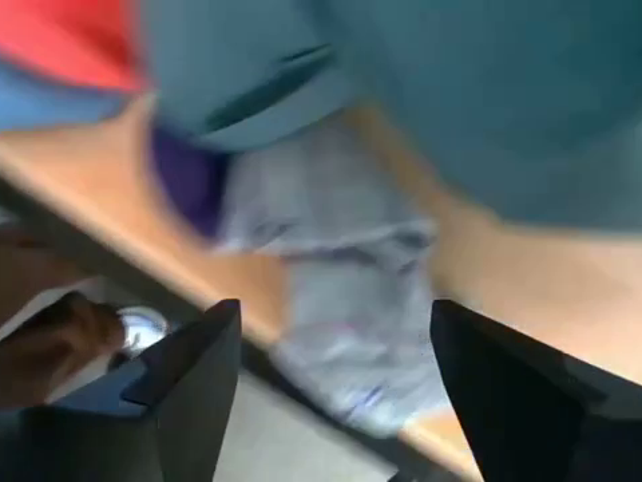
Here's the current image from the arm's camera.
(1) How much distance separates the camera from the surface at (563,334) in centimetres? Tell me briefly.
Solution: 15.0 centimetres.
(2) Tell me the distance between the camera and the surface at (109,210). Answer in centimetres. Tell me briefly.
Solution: That's 15.7 centimetres.
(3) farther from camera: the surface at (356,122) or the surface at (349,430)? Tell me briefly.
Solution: The surface at (349,430) is the more distant one.
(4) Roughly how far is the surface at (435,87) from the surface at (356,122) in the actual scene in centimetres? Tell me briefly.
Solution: 6.6 centimetres or so.
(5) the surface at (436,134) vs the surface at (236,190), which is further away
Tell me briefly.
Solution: The surface at (236,190), it's more distant.
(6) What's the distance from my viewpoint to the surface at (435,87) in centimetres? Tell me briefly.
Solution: Around 6.9 centimetres.
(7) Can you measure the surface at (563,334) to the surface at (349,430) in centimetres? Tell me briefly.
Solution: My estimate is 8.8 centimetres.
